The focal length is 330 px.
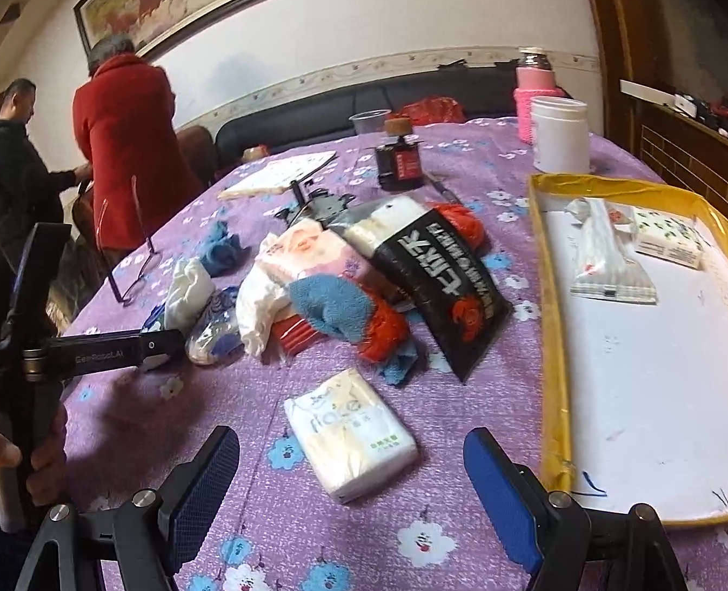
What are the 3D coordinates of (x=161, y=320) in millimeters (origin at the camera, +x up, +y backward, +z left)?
(-18, -255, 180)

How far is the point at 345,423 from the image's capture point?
157 mm

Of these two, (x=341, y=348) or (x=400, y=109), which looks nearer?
(x=341, y=348)

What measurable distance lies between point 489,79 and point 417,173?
1.291 meters

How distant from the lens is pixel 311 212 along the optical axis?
0.290 m

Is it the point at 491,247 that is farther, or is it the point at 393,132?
the point at 393,132

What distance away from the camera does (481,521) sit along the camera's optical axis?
4.66 inches

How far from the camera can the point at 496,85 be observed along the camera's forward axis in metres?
1.218

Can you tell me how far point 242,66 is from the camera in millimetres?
1475

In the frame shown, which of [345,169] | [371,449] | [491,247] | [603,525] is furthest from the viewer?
[345,169]

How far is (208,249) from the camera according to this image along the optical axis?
0.336 metres

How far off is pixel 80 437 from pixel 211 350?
0.181 m

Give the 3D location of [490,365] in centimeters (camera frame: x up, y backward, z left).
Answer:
(-4.0, -18.5, -7.6)

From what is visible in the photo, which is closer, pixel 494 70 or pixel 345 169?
pixel 345 169

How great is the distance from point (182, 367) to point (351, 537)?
0.198 meters

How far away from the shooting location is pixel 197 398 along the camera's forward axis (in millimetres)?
215

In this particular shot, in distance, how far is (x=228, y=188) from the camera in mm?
639

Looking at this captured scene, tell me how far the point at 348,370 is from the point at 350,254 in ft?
0.257

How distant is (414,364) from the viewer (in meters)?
0.199

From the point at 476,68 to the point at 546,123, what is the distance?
1.287m

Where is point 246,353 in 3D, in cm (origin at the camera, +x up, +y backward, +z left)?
(-4.3, -23.9, 9.0)

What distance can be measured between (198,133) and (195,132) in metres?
0.017

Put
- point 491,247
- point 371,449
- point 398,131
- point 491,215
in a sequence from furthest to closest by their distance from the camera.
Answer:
point 398,131, point 491,215, point 491,247, point 371,449
